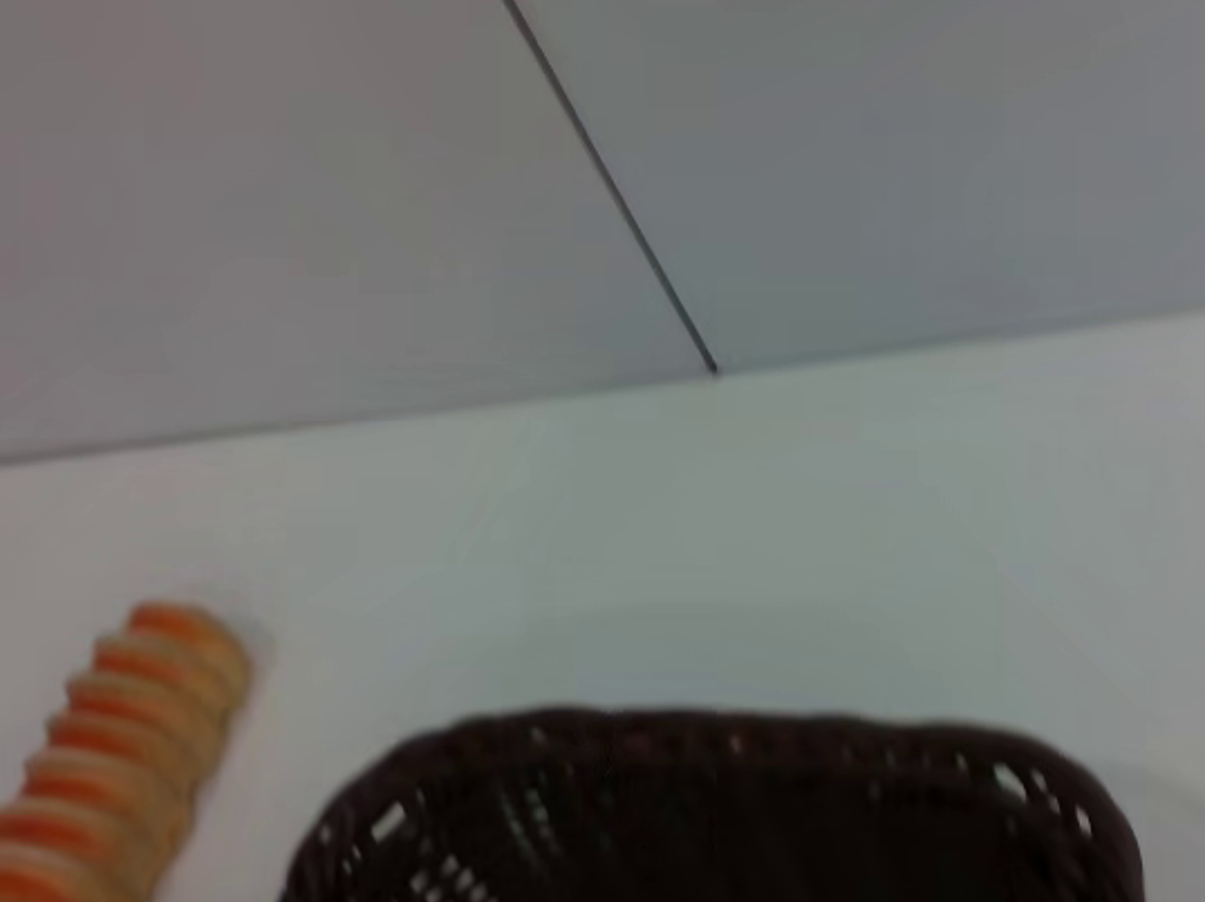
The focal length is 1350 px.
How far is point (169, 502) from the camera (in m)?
0.602
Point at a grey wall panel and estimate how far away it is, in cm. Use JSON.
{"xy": [964, 148], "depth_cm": 41.4}
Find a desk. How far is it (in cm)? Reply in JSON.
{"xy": [894, 529], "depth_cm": 44.4}
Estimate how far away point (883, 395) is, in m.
0.483
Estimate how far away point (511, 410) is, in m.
0.554
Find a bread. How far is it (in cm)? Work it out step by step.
Position in the image: (113, 775)
Edge pixels: (27, 762), (185, 845)
Apparent size = √((185 − 27)² + (845 − 762)²) = 178 px
Actual size ≈ 6.0 cm
Distance from the camera = focal length × actual size / apparent size = 1350 × 6.0 / 178 = 45.5 cm
